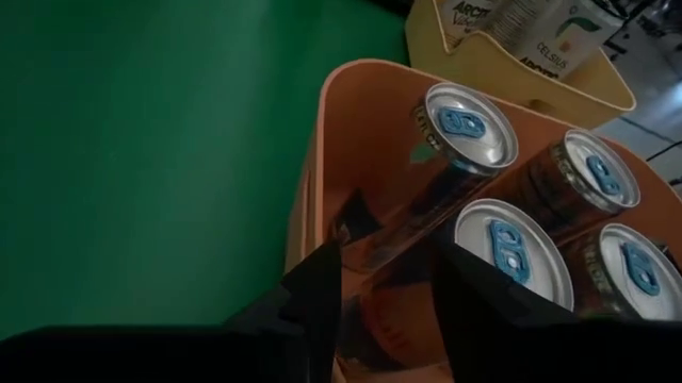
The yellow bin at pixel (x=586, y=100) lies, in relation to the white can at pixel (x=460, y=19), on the right side of it in the image.
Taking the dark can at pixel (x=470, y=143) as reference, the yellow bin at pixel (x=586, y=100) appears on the right side in the photo.
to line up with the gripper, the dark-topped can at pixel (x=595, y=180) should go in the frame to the left.
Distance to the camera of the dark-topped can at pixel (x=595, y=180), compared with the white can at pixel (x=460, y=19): closer.
